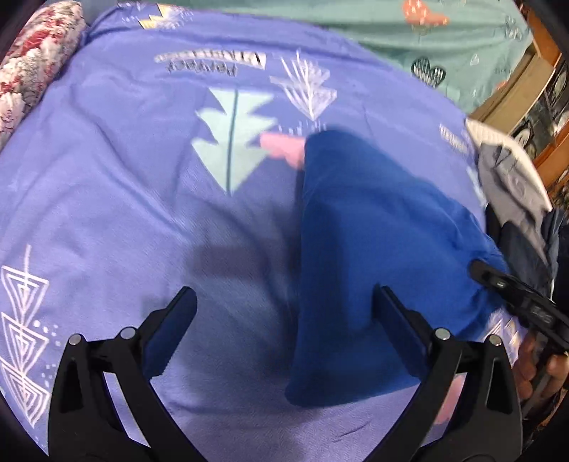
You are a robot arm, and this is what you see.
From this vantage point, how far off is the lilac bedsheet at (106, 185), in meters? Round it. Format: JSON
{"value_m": 0.16}
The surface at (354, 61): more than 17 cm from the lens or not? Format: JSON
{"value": true}
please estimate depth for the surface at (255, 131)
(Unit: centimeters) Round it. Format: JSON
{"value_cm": 23}
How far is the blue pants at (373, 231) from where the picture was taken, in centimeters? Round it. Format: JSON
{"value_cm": 13}
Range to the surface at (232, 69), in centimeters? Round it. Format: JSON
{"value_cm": 25}
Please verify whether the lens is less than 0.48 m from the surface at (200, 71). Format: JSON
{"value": true}
